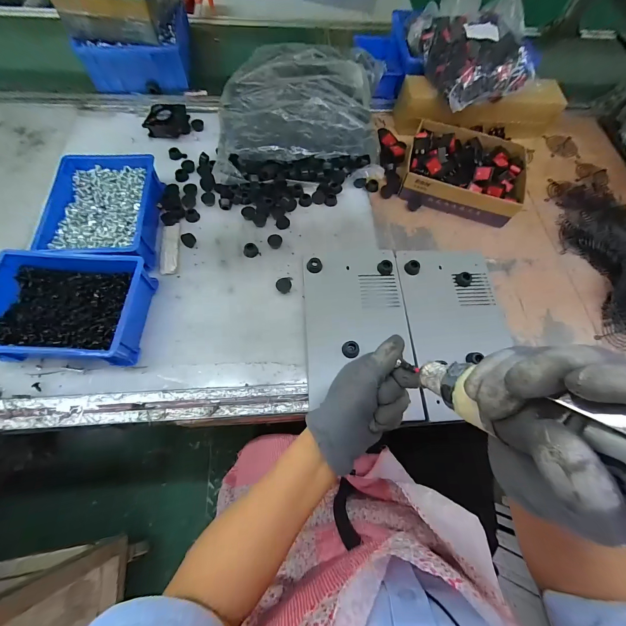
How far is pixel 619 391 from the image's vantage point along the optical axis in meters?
0.125

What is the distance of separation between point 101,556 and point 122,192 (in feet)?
2.982

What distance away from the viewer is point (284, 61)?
23.03 inches

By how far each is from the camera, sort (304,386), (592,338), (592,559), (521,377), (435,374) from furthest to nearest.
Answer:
1. (592,338)
2. (304,386)
3. (592,559)
4. (435,374)
5. (521,377)

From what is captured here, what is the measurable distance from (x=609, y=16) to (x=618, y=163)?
479 mm

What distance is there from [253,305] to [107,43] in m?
0.606

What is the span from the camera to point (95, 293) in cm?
44.1

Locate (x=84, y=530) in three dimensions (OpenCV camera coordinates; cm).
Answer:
(-74.5, 70.9, 96.9)

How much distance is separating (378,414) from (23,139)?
2.712ft

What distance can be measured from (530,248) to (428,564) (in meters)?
0.555

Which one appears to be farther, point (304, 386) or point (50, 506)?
point (50, 506)

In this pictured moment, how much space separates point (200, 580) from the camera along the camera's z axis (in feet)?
0.856

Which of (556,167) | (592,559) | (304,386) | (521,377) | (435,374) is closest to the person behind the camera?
(521,377)

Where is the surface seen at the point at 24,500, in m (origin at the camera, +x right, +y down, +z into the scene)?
(-0.938, 0.610, 0.965)

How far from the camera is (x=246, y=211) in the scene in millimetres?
529

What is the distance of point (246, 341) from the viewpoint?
45.1cm

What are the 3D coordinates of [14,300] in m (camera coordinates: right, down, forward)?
(-0.426, -0.019, 0.424)

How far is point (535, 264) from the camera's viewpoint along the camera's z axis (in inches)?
20.94

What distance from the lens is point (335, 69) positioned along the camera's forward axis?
574mm

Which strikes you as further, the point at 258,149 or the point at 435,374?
the point at 258,149

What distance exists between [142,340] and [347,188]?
44.2cm

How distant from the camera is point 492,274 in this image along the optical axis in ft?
1.695
